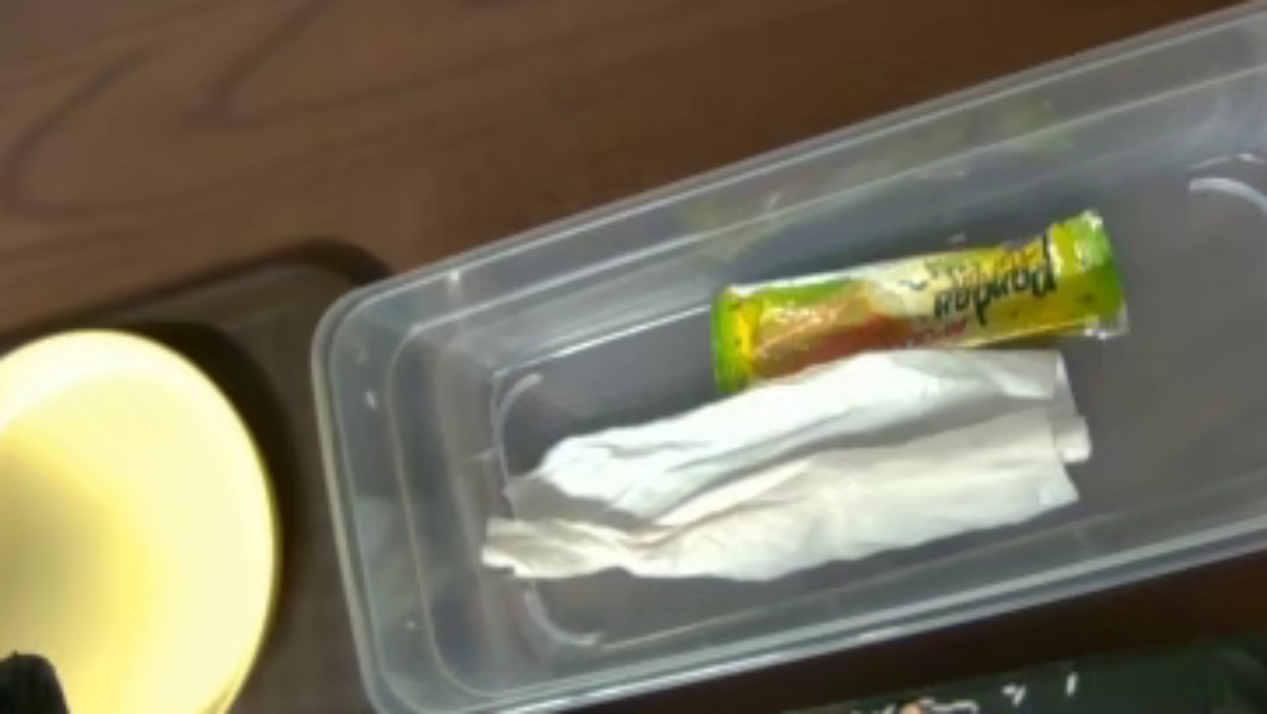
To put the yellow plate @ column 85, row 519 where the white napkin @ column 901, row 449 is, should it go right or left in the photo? Right.
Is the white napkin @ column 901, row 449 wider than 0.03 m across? Yes.
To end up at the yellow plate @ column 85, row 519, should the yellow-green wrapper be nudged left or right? Left.
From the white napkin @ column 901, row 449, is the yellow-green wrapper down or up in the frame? Up.
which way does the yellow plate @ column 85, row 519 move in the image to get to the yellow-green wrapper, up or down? Up.
